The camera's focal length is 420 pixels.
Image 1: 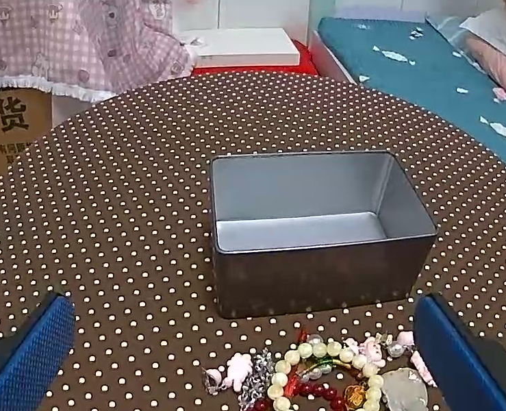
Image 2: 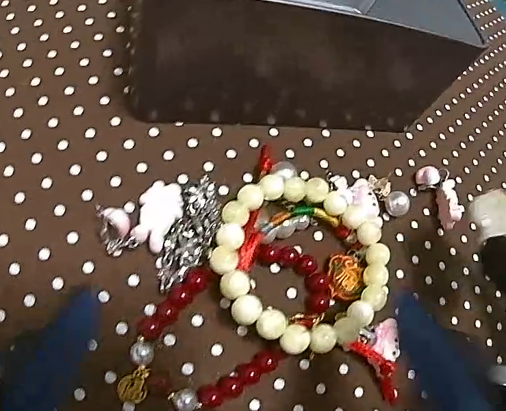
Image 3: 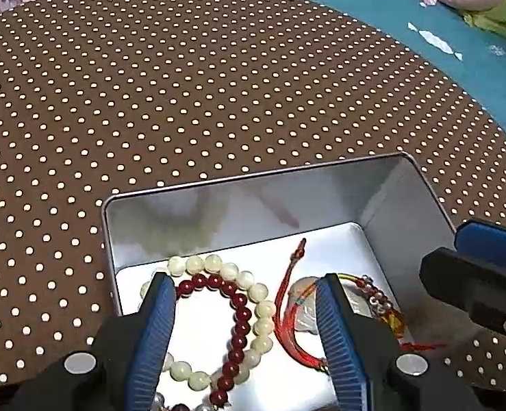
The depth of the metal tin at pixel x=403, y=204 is 8.0 inches.
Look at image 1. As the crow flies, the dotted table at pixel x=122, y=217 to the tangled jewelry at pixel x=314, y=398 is 8.4 inches.
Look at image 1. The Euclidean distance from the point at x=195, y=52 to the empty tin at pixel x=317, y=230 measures 48.1 inches.
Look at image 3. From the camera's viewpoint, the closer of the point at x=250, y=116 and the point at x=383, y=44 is the point at x=250, y=116.
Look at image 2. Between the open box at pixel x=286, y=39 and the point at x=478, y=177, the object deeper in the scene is the point at x=478, y=177.
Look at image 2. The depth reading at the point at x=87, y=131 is 6.2 inches.
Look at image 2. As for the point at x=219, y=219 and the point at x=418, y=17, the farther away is the point at x=418, y=17.
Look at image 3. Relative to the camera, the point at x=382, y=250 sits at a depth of 8.9 inches.
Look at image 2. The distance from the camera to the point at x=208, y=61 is 5.5 inches.
